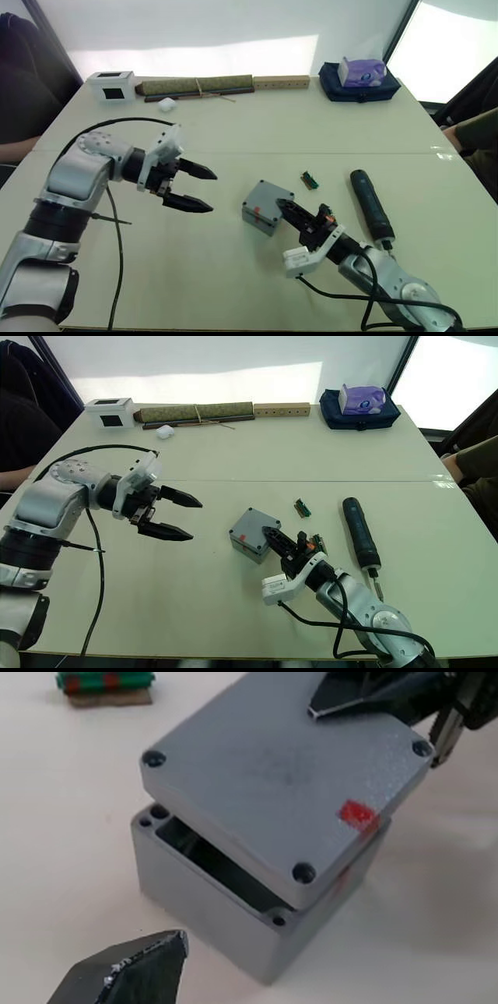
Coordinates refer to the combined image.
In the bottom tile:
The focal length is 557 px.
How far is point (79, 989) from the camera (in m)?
0.072
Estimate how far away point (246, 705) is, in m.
0.189
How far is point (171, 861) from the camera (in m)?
0.189
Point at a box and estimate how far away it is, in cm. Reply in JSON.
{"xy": [242, 906], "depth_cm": 18.1}
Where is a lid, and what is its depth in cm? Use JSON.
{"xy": [279, 775], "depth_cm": 17.8}
